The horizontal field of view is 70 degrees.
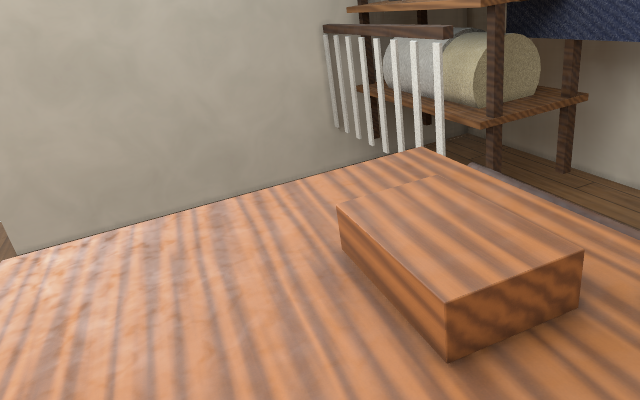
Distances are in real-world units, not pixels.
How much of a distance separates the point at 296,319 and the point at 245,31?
101.60 inches

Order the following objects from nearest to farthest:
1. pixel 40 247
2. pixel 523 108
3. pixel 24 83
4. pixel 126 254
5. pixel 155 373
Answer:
pixel 155 373 → pixel 126 254 → pixel 523 108 → pixel 24 83 → pixel 40 247

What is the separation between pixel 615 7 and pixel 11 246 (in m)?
3.505

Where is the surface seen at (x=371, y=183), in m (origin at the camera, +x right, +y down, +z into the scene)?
(0.107, -0.034, 0.948)

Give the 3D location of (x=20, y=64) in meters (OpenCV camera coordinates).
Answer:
(-1.622, -0.734, 2.477)

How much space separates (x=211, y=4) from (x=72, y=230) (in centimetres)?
163.4

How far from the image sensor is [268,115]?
3.062m

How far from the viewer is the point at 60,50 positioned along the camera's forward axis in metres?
2.520

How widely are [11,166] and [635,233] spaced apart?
9.788ft

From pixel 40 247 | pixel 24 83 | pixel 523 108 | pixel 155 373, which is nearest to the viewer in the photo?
pixel 155 373

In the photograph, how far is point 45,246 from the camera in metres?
2.841

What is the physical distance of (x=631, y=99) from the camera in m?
2.350

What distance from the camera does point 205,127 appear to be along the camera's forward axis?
294.2cm

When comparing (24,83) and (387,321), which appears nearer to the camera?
(387,321)

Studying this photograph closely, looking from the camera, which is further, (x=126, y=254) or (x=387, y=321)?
(x=126, y=254)

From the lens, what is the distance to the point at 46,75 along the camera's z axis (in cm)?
253.7

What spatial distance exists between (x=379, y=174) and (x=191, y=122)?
7.145 ft

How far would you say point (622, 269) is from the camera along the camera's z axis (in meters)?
0.582

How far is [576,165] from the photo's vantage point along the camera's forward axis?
9.135 feet

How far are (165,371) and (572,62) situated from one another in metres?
2.186

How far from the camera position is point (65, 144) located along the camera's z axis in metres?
2.687

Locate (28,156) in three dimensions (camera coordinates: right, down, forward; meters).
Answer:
(-1.683, -0.251, 2.640)

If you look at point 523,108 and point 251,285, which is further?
point 523,108
